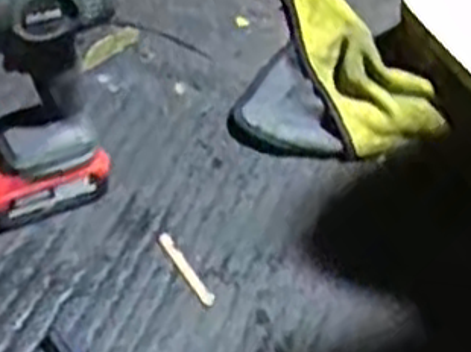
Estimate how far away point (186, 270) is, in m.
0.912
